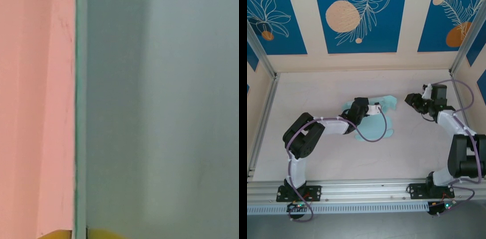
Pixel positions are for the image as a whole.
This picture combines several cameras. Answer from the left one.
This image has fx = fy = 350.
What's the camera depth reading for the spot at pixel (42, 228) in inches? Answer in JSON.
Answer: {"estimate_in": 16.0}
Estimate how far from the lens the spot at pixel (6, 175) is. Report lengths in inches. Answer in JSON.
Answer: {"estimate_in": 16.1}
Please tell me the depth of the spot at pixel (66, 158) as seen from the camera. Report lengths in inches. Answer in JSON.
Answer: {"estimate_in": 13.5}
